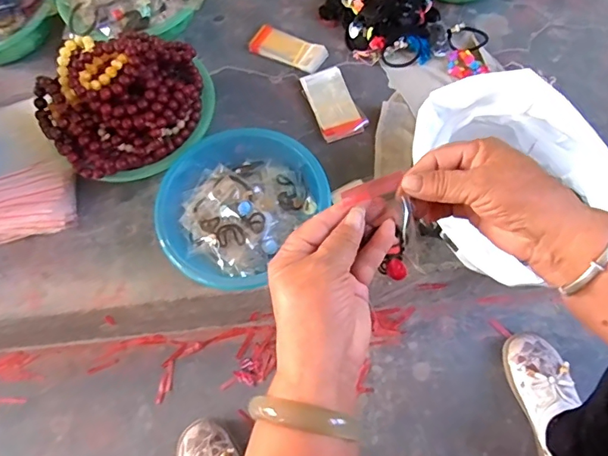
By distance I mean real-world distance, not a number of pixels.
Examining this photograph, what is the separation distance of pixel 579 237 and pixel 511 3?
0.706 meters

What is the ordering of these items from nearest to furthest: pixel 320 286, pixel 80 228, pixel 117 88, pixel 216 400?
1. pixel 320 286
2. pixel 117 88
3. pixel 80 228
4. pixel 216 400

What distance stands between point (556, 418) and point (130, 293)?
2.069ft

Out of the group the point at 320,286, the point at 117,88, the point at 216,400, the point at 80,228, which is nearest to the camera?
the point at 320,286

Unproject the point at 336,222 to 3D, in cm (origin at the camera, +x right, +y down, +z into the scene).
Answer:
(2.3, -0.3, 32.8)

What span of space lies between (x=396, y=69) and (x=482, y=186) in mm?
537

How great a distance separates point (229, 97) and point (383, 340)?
0.482 meters

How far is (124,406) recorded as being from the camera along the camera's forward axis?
79.9cm

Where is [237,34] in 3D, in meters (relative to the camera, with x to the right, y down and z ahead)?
(-0.114, -0.337, 0.835)

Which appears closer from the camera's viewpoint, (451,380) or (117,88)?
(117,88)

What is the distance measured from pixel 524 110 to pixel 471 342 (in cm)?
40.2

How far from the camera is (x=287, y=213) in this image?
2.147 ft

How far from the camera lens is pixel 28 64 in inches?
33.98

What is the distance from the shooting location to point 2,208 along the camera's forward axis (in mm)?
681

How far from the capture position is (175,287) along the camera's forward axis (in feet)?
2.208

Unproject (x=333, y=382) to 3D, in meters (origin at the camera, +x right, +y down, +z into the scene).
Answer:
(0.018, 0.092, 0.279)

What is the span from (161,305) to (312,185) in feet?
0.891

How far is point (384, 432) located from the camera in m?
0.745

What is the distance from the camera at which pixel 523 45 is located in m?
0.781

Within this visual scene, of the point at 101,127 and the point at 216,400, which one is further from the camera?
the point at 216,400

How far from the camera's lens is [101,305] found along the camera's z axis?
681 mm

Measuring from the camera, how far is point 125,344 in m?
0.836
